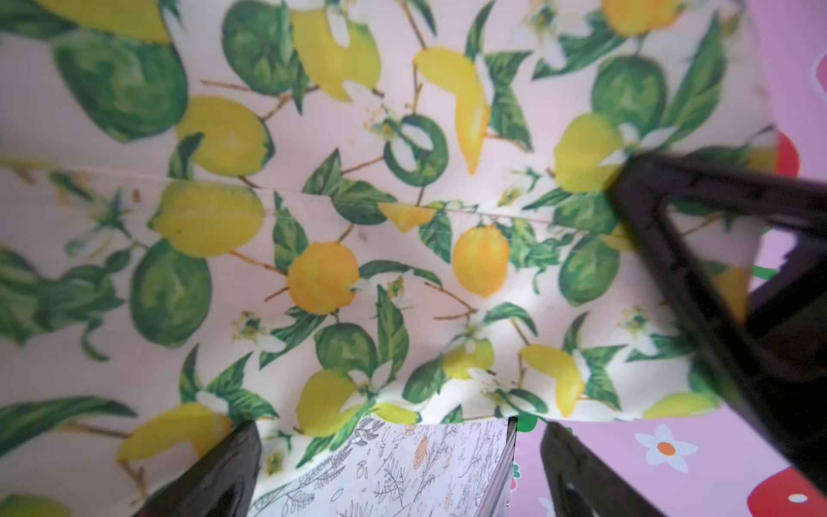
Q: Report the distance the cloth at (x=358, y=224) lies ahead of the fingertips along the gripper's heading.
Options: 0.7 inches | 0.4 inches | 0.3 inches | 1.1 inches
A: 1.1 inches
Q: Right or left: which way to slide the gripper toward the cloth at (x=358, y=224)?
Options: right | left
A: left
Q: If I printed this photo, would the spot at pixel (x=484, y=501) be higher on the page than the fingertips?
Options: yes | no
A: no
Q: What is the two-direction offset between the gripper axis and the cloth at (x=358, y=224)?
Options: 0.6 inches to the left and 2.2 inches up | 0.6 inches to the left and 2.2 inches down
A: 0.6 inches to the left and 2.2 inches up
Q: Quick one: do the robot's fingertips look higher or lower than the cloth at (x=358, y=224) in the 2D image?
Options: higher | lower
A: lower
